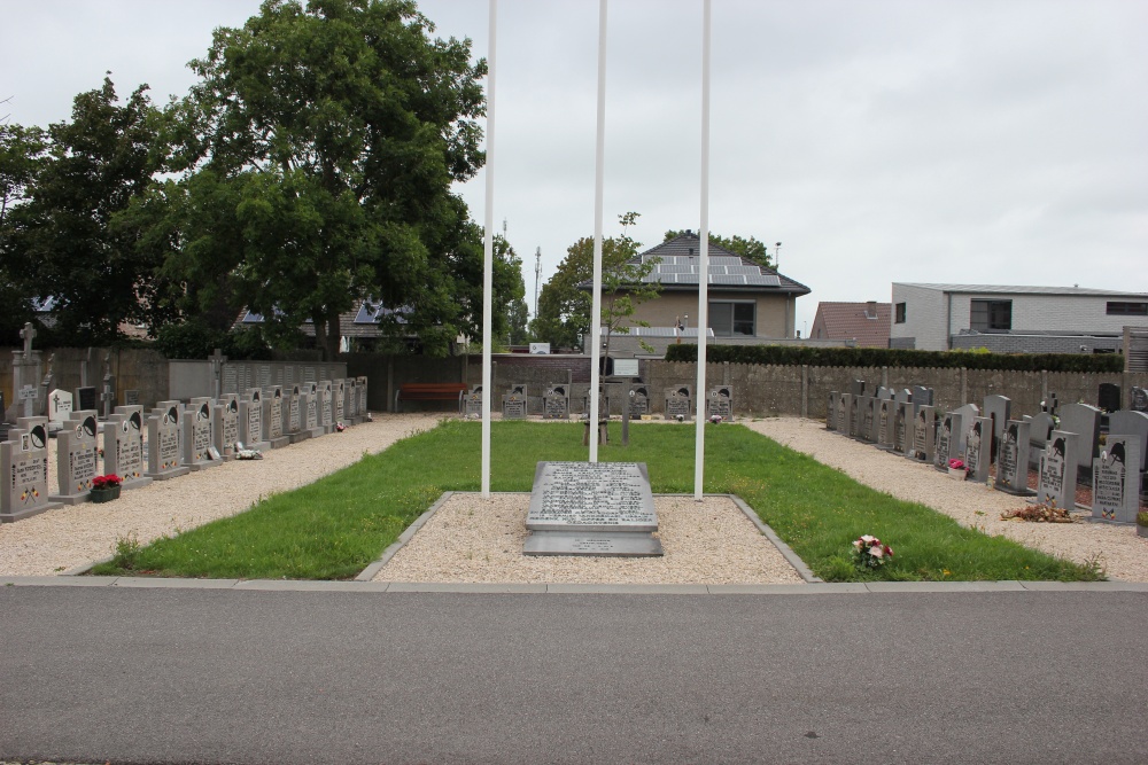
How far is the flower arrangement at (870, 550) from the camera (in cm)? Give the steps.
Endpoints: (852, 552), (893, 552)
Physical size ~ 32.8 cm
Size in the image = 893 - 852 = 41 px
Focal length ~ 910 px
Depth = focal length * physical size / size in the image = 910 * 32.8 / 41 = 728.0 cm
